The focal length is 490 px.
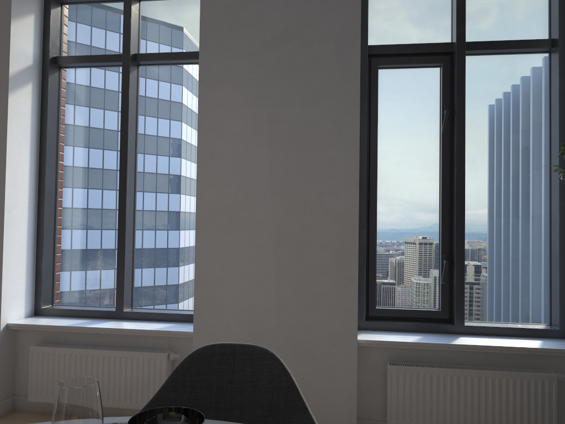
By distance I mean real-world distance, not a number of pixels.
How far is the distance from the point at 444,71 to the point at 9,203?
9.95 ft

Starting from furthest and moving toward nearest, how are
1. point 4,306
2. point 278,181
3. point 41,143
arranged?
point 41,143 → point 4,306 → point 278,181

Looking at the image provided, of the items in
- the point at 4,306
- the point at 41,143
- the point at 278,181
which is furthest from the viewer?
the point at 41,143

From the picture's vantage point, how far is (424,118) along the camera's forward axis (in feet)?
10.9

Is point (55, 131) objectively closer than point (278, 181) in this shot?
No

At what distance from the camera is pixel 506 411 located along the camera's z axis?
278 centimetres

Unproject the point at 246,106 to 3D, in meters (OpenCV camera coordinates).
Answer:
(-0.22, -0.65, 3.01)

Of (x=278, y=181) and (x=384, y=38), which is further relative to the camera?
(x=384, y=38)

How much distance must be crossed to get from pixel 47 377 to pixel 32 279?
28.5 inches

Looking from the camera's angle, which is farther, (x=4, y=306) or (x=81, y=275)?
(x=81, y=275)

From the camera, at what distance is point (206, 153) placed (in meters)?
3.04

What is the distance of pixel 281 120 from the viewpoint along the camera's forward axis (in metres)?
2.98

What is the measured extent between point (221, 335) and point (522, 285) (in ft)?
6.47

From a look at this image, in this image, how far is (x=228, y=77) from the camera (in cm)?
303

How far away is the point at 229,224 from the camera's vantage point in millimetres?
3002

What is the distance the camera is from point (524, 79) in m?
3.24

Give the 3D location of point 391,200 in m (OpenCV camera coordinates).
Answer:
(0.74, -0.08, 3.33)

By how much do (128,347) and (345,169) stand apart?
1827 millimetres

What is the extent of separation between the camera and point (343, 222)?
9.54 feet

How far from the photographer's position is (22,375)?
3318 mm

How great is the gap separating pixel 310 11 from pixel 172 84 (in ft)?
3.85

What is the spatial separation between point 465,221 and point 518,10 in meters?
1.44

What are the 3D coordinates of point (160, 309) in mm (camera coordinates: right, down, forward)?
(-878, 703, 3513)
